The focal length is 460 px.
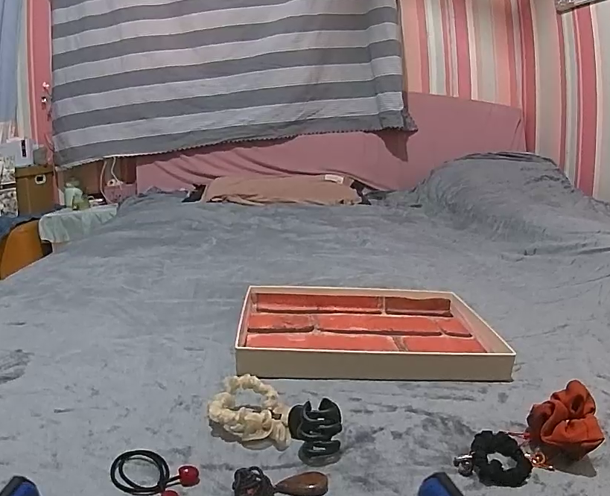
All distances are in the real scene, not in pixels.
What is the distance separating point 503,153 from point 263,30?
1250 mm

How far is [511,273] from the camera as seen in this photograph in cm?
98.1

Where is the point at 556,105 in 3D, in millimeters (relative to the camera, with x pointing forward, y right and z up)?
(1944, 1244, 749)

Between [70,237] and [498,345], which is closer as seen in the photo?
[498,345]

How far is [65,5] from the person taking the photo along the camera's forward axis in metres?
1.93

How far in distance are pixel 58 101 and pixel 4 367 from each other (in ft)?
6.63

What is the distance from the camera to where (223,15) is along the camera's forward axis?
6.610 ft

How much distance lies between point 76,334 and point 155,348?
137 mm

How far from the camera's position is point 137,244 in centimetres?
114.4

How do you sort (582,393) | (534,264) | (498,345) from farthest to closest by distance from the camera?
(534,264) → (498,345) → (582,393)

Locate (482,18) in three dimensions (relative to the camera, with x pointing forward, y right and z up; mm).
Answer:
(2204, 1017, 1310)

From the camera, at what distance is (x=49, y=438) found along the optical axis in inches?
13.52

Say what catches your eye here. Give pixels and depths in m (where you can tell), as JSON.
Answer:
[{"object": "shallow beige tray", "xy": [375, 366], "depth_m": 0.485}, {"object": "cord", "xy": [304, 485]}, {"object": "cream scrunchie", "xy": [246, 420], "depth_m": 0.367}]

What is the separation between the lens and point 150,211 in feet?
5.30

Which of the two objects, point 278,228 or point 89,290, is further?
point 278,228

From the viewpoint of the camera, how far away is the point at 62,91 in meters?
2.03

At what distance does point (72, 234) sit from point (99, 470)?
193.9 cm

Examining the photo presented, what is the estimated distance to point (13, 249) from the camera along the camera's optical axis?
1.85 m
